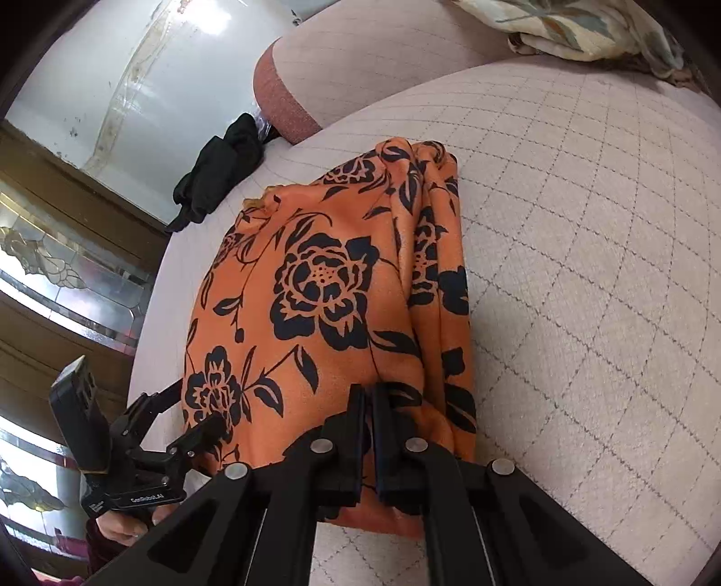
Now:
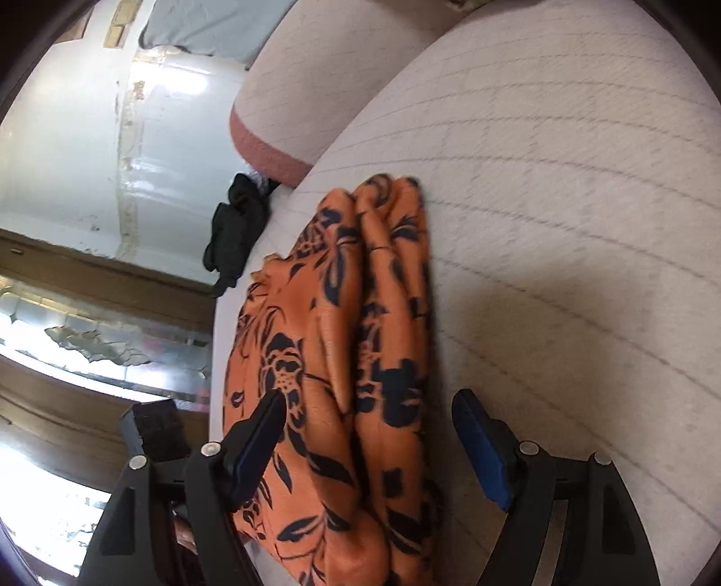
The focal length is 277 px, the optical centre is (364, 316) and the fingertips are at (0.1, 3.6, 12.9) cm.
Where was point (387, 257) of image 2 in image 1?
[447, 195]
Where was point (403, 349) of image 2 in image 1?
[459, 259]
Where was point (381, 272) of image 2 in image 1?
[440, 204]
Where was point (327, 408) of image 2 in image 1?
[399, 290]
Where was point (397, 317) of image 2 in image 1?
[454, 236]
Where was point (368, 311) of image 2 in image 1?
[422, 231]
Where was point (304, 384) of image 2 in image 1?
[363, 272]
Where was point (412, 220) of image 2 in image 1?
[455, 182]
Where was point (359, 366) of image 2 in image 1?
[414, 269]
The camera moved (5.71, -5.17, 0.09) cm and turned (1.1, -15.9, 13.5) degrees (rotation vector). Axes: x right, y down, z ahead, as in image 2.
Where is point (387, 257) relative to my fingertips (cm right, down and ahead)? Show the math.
Match in image 1: (447, 195)
Lens distortion: significant, but it mostly cancels in the depth
Corrected for the turn = (447, 195) rotated by (-1.1, 15.9, -13.5) degrees = (503, 160)
Parallax in x = 503 − 387 = 116 px
Pixels from centre = 503 − 364 = 139 px
Depth = (focal length × move right − pixels from centre × move ahead) ÷ parallax = (277 × 5.71 − 139 × 0.09) ÷ 116 = (1581.67 − 12.51) ÷ 116 = 1569.16 ÷ 116 = 13.5 cm
Right of the camera = (x − centre x) × depth ÷ focal length = (387 − 364) × 13.5 ÷ 277 = 1.1 cm
Down from the camera = (y − centre y) × depth ÷ focal length = (257 − 316) × 13.5 ÷ 277 = -2.9 cm
From the fingertips = (right, down, depth) − fingertips = (1.1, -2.9, 13.5) − (0.1, 3.6, 12.9) = (1.0, -6.5, 0.6) cm
Between the fingers? no
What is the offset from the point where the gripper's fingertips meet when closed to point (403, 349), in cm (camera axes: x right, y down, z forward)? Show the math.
Match in image 1: (459, 259)
Lens distortion: small
Corrected for the turn = (459, 259) rotated by (-1.1, 15.9, -13.5) degrees = (536, 224)
Parallax in x = 536 − 403 = 133 px
Pixels from centre = 536 − 364 = 172 px
Depth = (focal length × move right − pixels from centre × move ahead) ÷ parallax = (277 × 5.71 − 172 × 0.09) ÷ 133 = (1581.67 − 15.48) ÷ 133 = 1566.19 ÷ 133 = 11.8 cm
Right of the camera = (x − centre x) × depth ÷ focal length = (403 − 364) × 11.8 ÷ 277 = 1.7 cm
Down from the camera = (y − centre y) × depth ÷ focal length = (349 − 316) × 11.8 ÷ 277 = 1.4 cm
From the fingertips = (right, down, depth) − fingertips = (1.7, 1.4, 11.8) − (0.1, 3.6, 12.9) = (1.6, -2.2, -1.1) cm
Between the fingers? no
